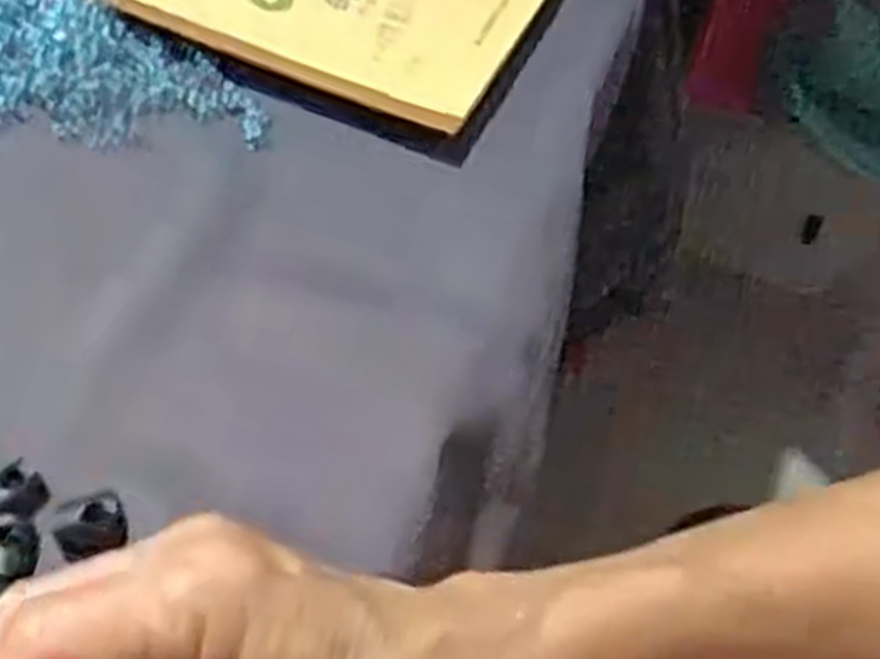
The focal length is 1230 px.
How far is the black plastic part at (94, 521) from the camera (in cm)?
37.1
